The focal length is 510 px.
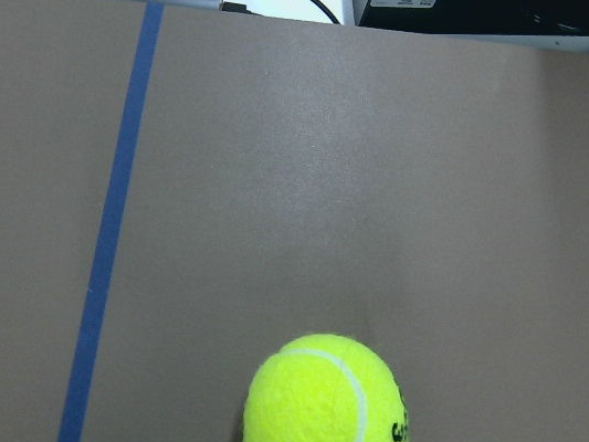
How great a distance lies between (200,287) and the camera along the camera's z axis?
25.4 cm

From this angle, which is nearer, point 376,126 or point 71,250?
point 71,250

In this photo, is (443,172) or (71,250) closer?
(71,250)

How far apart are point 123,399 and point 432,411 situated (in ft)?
0.48

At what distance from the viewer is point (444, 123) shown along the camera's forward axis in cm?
29.0

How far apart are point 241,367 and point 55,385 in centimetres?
8.5

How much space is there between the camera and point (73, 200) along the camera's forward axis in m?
0.26

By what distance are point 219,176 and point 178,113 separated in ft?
0.14

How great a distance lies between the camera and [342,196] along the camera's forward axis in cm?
27.3

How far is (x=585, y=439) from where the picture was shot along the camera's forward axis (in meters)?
0.25

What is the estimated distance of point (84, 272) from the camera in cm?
25.0

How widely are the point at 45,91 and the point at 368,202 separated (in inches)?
7.22

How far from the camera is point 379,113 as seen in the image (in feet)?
0.94

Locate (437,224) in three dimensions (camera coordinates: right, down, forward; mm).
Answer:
(76, 2, 274)

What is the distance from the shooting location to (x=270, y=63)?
0.945 feet

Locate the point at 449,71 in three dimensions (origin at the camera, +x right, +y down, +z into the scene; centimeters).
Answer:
(9.1, -8.9, 29.9)

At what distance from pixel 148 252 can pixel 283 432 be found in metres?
0.11

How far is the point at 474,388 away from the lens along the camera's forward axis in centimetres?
25.3

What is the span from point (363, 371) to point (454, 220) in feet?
0.38

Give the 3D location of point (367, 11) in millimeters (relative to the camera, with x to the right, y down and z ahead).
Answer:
(56, -160, 383)

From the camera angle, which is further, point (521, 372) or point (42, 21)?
point (42, 21)
